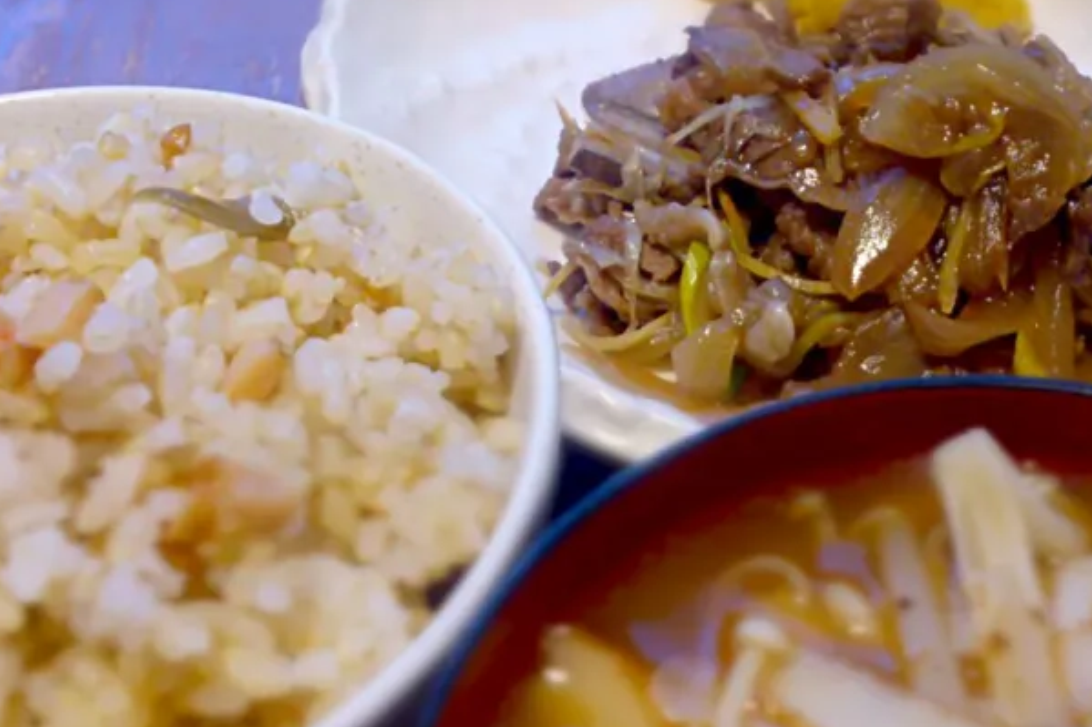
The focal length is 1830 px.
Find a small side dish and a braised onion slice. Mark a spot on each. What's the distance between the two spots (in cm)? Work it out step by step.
Small side dish: at (943, 221), depth: about 26.6 cm
Braised onion slice: at (941, 104), depth: about 26.2 cm
Difference across the image: about 1.7 cm
Depth difference = 26.6 - 26.2 = 0.4 cm
Total distance = sqrt(difference across the image^2 + depth difference^2) = sqrt(1.7^2 + 0.4^2) = 1.7 cm
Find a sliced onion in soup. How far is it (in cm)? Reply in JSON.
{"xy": [1001, 578], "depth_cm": 18.6}
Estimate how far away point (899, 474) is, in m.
0.192
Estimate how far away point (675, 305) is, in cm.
27.3
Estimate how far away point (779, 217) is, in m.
0.276
